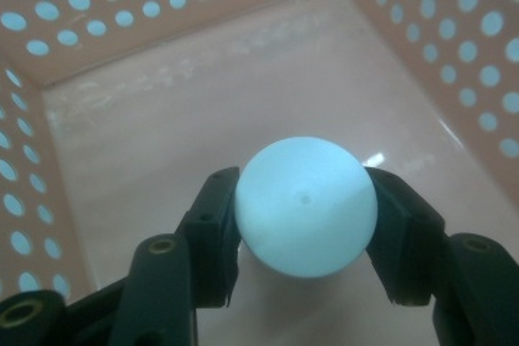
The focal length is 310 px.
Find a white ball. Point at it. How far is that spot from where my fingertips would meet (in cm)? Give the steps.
Where the fingertips would meet: at (299, 191), depth: about 11.2 cm
White ball: at (304, 206), depth: about 7.5 cm
Forward = object depth - fingertip depth = 7.5 - 11.2 = -3.7 cm
Right of the fingertips: about -0.2 cm
Down from the fingertips: about 0.2 cm
Straight-line distance = sqrt(forward^2 + right^2 + down^2) = sqrt((-3.7)^2 + (-0.2)^2 + 0.2^2) = 3.7 cm
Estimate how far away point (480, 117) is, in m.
0.148
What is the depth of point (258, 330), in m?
0.133
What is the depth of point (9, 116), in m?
0.136
